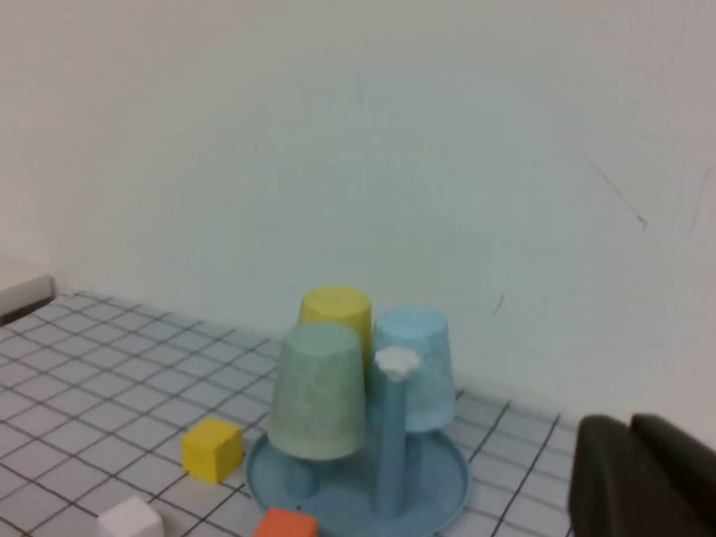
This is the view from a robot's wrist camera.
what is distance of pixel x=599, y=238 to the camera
about 49.6 centimetres
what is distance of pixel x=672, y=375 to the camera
about 50.8 centimetres
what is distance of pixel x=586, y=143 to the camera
about 47.7 centimetres
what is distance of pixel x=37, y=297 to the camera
about 73.8 centimetres
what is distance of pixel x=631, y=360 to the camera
about 51.7 centimetres
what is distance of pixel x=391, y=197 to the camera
about 55.6 centimetres
